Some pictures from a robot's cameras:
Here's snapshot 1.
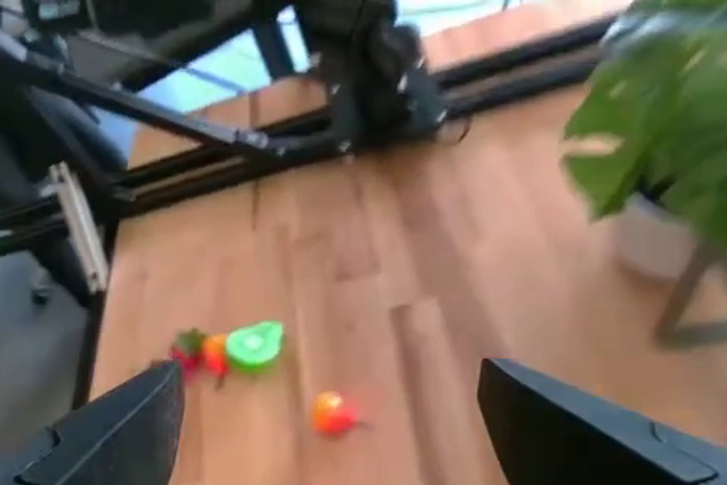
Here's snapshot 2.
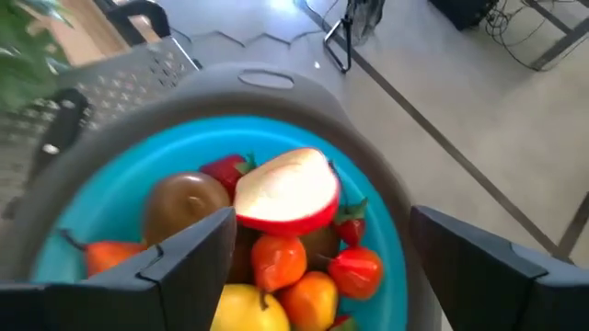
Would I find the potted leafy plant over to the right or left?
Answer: left
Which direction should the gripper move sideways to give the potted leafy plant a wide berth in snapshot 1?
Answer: left
